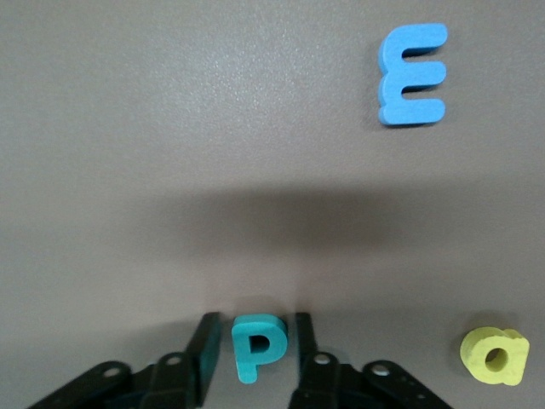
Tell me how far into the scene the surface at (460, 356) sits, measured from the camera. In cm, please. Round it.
About 15 cm.
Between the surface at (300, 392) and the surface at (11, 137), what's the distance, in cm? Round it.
About 16 cm.
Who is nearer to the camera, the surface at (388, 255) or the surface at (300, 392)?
The surface at (300, 392).
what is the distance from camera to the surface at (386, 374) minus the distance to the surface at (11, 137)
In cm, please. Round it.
About -4 cm.
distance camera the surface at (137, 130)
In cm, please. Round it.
About 14 cm.
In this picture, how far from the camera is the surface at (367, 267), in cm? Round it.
About 15 cm.
